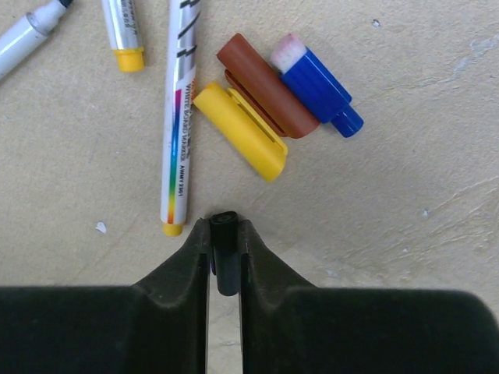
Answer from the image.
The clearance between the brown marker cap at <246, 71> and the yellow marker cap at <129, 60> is 0.026 meters.
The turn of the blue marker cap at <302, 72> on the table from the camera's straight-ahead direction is 47 deg.
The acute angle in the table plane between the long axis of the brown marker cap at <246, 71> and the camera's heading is 45 deg.
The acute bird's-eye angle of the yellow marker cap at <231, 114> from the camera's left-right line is 47 deg.
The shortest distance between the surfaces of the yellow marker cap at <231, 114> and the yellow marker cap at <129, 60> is 0.021 meters.
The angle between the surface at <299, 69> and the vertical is 89 deg.
